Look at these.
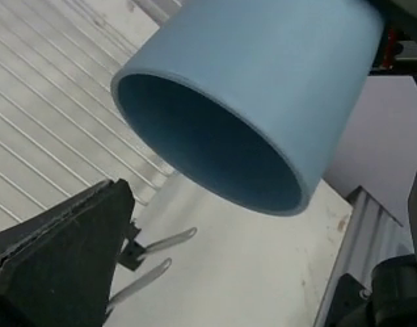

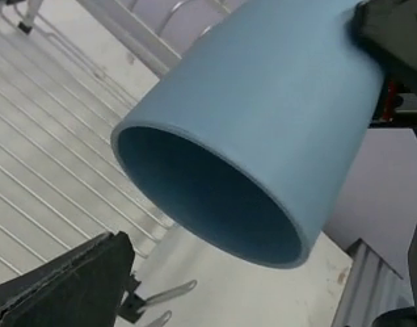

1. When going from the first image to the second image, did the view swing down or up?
up
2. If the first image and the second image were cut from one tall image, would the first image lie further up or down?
down
